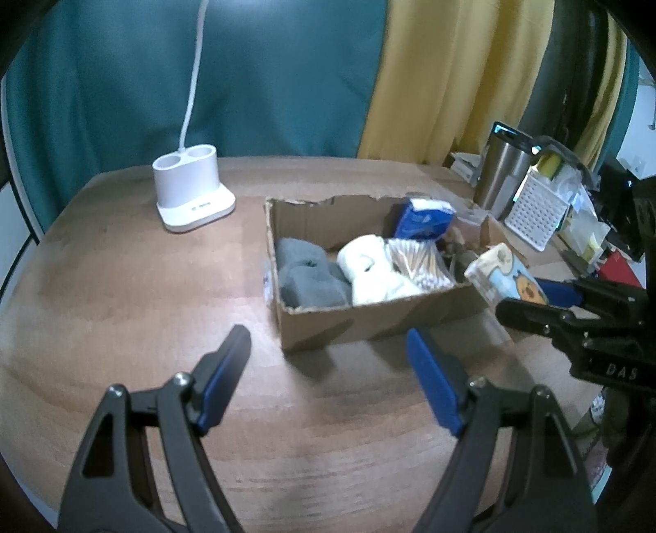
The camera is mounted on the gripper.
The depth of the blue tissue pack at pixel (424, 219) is 232 millimeters.
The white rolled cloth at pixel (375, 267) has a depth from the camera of 203 millimeters.
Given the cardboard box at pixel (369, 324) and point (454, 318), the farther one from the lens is point (454, 318).
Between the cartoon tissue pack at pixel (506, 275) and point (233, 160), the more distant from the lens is point (233, 160).
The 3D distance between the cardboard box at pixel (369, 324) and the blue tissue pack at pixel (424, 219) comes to 125 millimeters.
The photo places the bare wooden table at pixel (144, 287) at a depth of 201 millimeters.
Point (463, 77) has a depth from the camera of 364 millimeters.
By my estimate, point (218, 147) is 411 millimeters from the camera.
